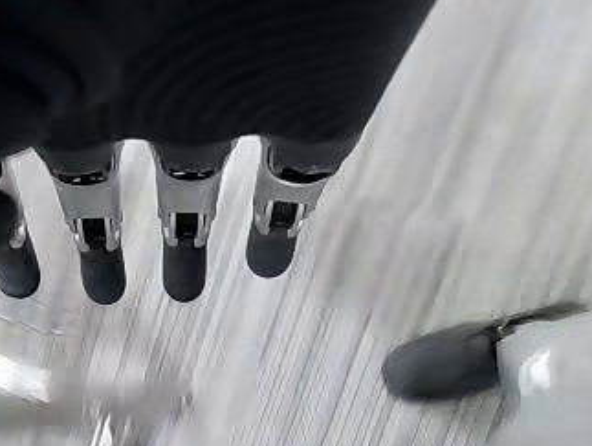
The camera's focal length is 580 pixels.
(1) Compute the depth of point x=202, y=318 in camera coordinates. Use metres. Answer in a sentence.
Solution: In this image, the depth of point x=202, y=318 is roughly 0.648 m.
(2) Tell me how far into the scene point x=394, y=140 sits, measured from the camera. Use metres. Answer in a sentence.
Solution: Looking through the camera, point x=394, y=140 is about 0.623 m away.
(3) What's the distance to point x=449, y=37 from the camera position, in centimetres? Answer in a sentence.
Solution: From the viewpoint of this photo, point x=449, y=37 is 62.6 cm away.
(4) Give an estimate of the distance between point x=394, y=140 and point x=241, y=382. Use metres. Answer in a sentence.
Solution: Point x=241, y=382 lies at a distance from point x=394, y=140 of about 0.293 m.
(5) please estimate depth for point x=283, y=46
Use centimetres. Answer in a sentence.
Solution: Point x=283, y=46 is at a depth of 7.9 cm.
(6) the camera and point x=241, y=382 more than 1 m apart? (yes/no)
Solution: no
